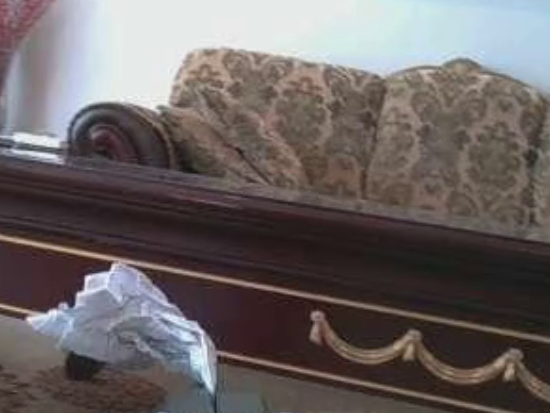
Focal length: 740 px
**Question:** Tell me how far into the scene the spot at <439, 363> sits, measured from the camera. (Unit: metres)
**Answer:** 0.87m

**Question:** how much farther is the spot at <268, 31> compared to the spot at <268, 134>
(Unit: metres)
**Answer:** 0.74m

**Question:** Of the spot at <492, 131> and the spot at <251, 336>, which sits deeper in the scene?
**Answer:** the spot at <492, 131>

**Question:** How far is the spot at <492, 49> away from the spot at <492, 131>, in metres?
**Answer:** 0.44m

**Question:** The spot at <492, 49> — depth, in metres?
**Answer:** 2.87m

